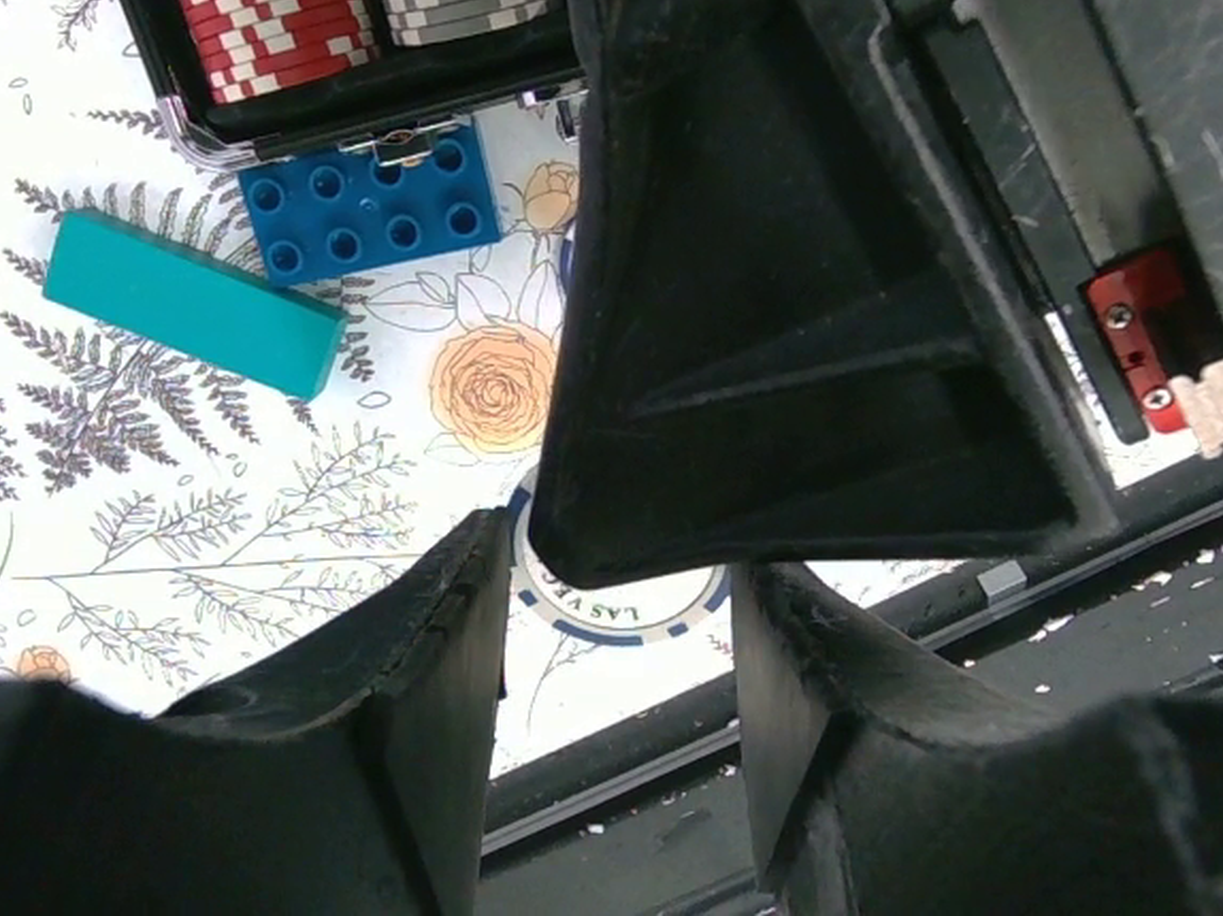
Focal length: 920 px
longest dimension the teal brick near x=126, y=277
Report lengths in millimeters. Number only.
76

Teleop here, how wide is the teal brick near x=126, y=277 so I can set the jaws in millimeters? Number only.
26

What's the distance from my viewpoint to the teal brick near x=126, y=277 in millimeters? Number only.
239

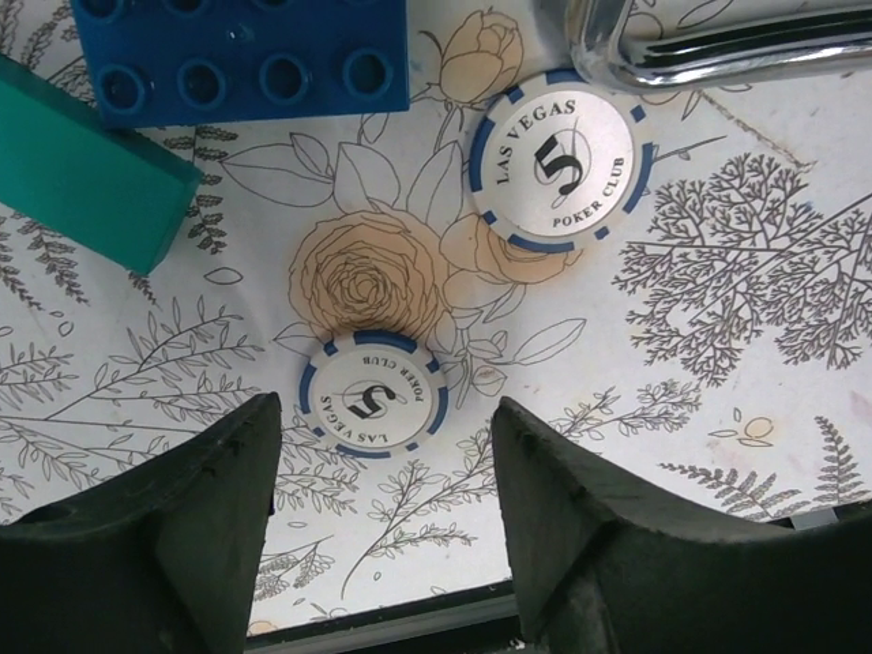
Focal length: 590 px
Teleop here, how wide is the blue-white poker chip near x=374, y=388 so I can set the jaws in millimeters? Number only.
40

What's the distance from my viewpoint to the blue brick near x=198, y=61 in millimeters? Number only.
110

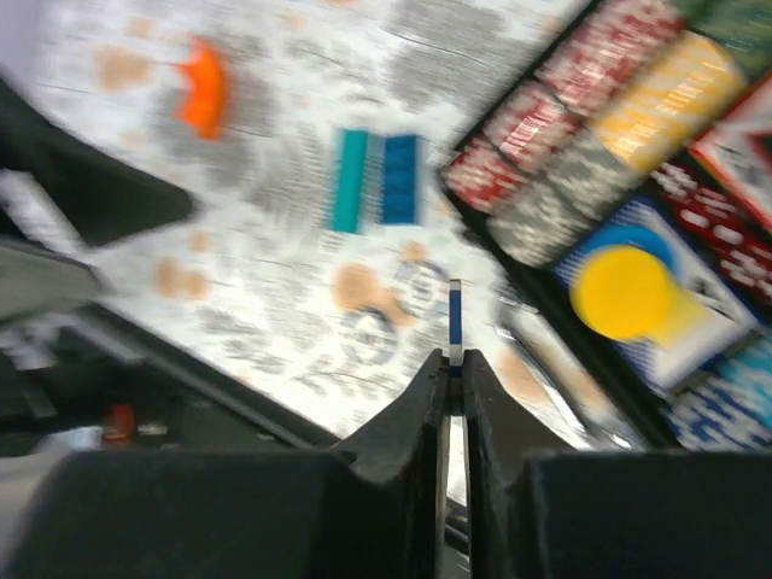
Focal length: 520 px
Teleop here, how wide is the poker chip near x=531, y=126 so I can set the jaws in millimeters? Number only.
40

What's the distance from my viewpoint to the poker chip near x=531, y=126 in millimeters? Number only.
292

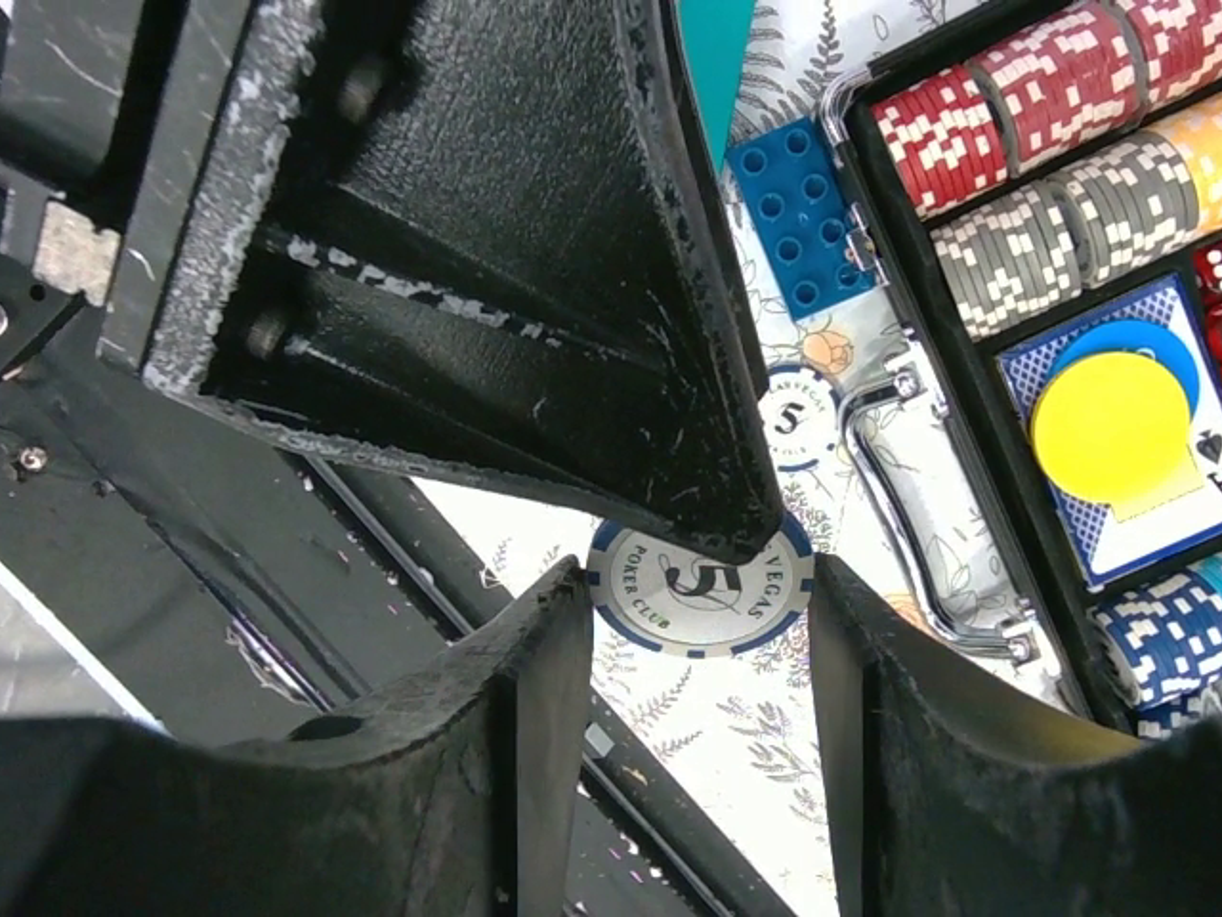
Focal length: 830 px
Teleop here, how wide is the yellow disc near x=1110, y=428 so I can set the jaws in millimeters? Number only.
50

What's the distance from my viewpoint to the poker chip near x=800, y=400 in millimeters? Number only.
307

